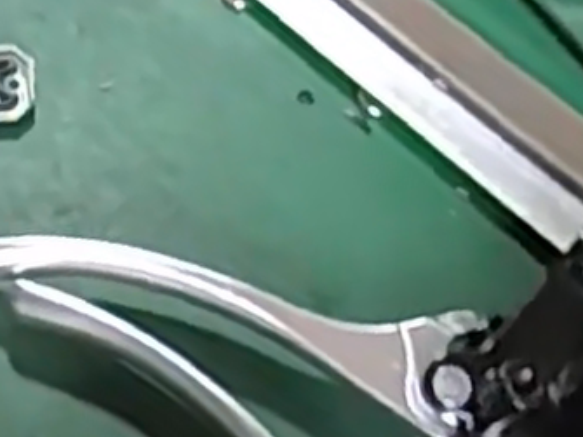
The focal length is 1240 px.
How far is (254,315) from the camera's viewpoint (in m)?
0.34

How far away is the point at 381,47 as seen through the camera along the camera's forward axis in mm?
407

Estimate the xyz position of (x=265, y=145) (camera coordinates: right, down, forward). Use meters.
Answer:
(-0.009, -0.022, 0.392)

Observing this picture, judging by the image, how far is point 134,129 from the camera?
38.8 cm

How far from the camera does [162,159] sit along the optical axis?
1.263 feet

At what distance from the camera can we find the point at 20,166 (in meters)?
0.37

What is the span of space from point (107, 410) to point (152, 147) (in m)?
0.09

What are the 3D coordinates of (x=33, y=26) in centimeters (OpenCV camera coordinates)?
(-8.3, -6.2, 39.6)

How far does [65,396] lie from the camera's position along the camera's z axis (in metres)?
0.34

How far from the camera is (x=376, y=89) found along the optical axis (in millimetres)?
402

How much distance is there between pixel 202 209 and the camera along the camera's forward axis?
379 millimetres

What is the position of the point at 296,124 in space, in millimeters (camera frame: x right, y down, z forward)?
(1, -29, 396)

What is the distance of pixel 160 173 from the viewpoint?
383 mm
